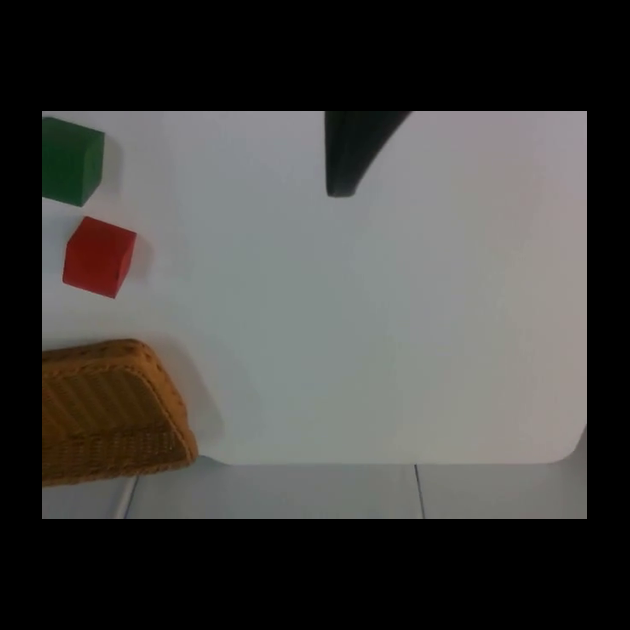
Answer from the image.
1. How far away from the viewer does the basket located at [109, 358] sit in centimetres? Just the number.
54.3
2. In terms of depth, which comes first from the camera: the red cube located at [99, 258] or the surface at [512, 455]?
red cube located at [99, 258]
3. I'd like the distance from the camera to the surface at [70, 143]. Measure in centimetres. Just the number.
42.1
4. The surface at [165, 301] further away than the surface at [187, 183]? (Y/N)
Y
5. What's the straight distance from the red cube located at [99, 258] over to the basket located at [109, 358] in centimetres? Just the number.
11.9
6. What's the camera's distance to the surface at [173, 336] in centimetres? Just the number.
60.1
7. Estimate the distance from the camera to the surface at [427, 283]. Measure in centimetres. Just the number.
54.4
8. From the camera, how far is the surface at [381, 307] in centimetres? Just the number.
56.6
